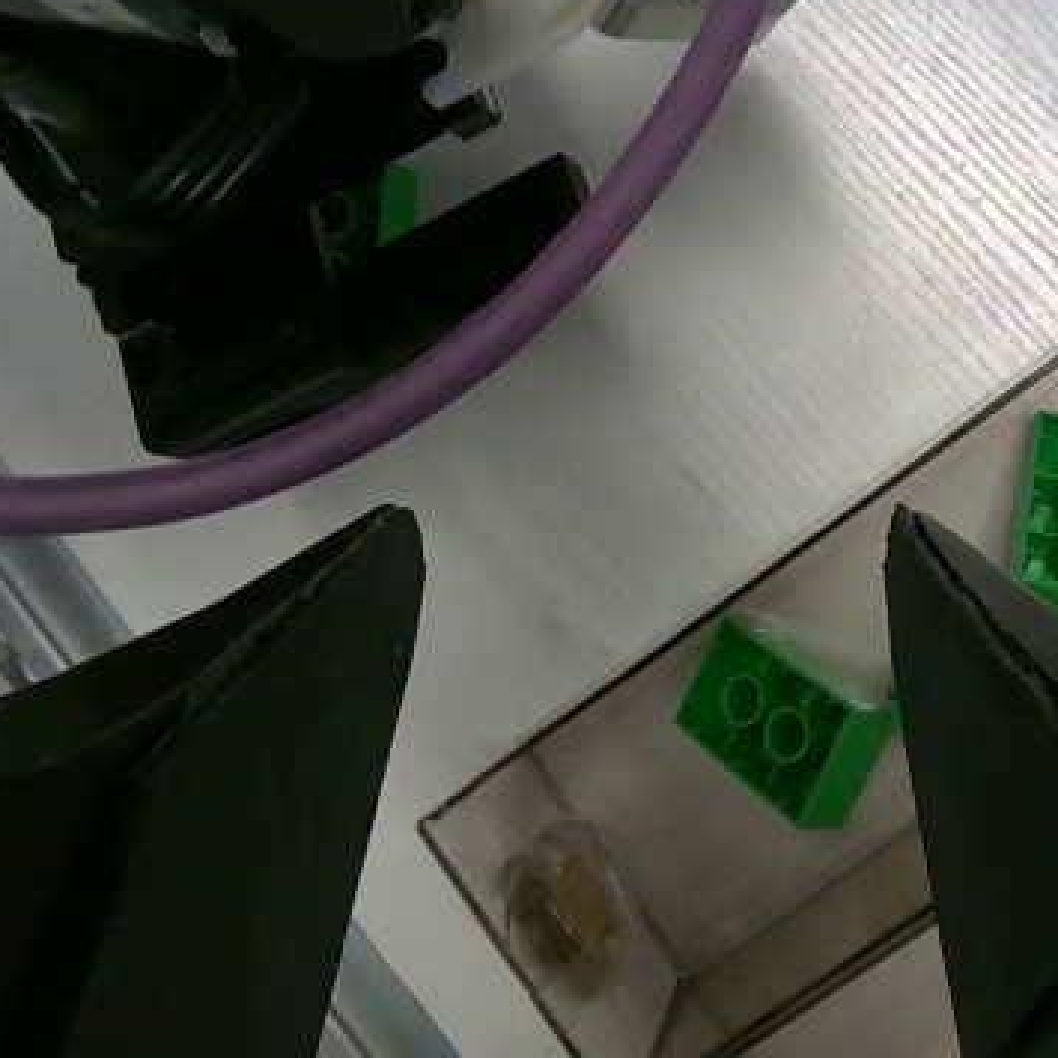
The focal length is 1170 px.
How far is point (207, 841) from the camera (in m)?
0.087
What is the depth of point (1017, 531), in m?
0.279
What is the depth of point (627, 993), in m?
0.280
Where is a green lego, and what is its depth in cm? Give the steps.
Pixel: (791, 734)
Opposite edges: (694, 681), (866, 776)
Apparent span = √((866 - 694)² + (776 - 681)²) = 196 px
Actual span ≈ 5.0 cm
Depth = focal length · actual span / apparent span = 1170 · 5.0 / 196 = 29.8 cm
